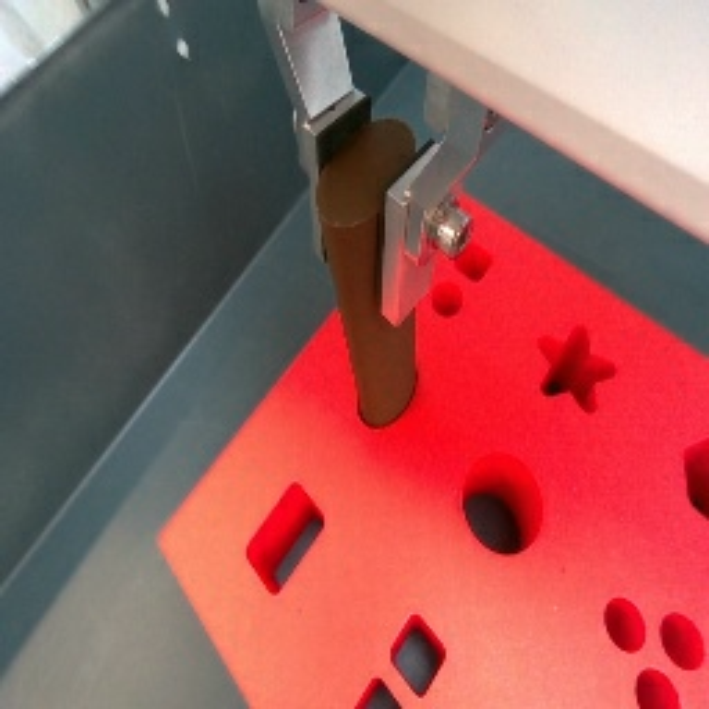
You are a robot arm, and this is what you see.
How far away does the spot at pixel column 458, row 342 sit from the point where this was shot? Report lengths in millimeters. About 232mm
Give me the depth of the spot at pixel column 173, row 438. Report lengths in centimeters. About 29.0cm
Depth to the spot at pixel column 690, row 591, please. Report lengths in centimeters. About 17.3cm
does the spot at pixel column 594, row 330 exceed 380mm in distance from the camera No
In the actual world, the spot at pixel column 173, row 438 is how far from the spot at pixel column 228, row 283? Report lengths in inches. About 3.8in
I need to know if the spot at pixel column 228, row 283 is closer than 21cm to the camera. No
